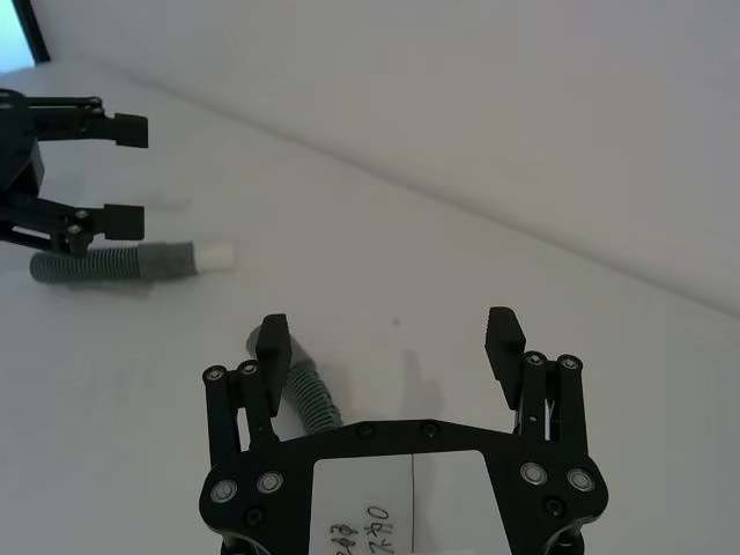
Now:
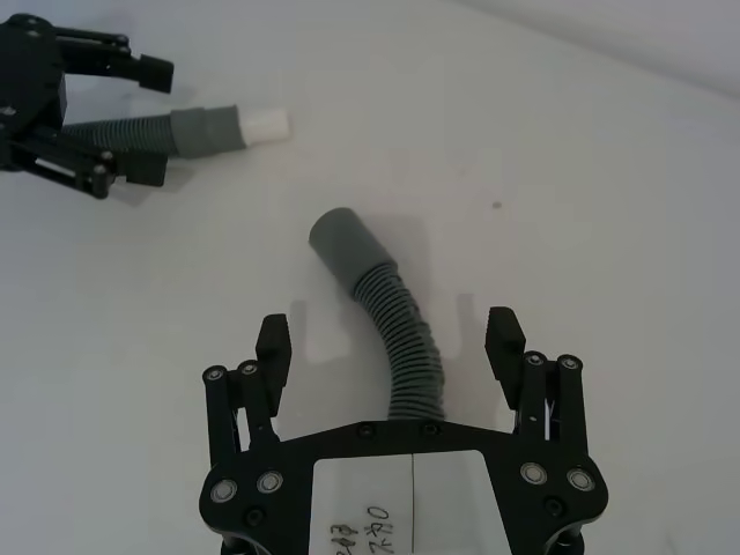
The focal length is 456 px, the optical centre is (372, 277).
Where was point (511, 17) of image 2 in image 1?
[402, 191]
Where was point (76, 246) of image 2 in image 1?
[43, 348]
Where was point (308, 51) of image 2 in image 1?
[250, 206]
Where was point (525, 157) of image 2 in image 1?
[411, 287]
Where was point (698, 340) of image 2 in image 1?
hidden
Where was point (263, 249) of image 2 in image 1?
[207, 351]
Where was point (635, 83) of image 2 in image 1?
[487, 239]
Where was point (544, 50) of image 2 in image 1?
[425, 214]
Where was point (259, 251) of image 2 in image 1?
[204, 352]
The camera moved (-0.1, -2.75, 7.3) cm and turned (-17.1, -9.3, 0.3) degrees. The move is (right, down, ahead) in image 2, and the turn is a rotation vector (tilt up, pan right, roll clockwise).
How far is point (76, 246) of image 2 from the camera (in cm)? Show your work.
Match in image 1: (43, 348)
Lens distortion: small
Corrected for the turn = (43, 348) rotated by (17.1, 9.3, -0.3) degrees = (145, 212)
Shift in x = 145 - 76 = 69 px
Pixels from centre = 145 - 372 = -227 px
Depth = (focal length * move right - pixels from centre * move ahead) / shift = (456 * (-0.1) - (-227) * 7.3) / 69 = (-45.6 - (-1657.1)) / 69 = 1611.5 / 69 = 23.4 cm
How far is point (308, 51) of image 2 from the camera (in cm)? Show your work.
Match in image 1: (250, 206)
Lens distortion: small
Corrected for the turn = (250, 206) rotated by (17.1, 9.3, -0.3) degrees = (319, 60)
Shift in x = 319 - 308 = 11 px
Pixels from centre = 319 - 372 = -53 px
Depth = (focal length * move right - pixels from centre * move ahead) / shift = (456 * (-0.1) - (-53) * 7.3) / 11 = (-45.6 - (-386.9)) / 11 = 341.3 / 11 = 31.0 cm
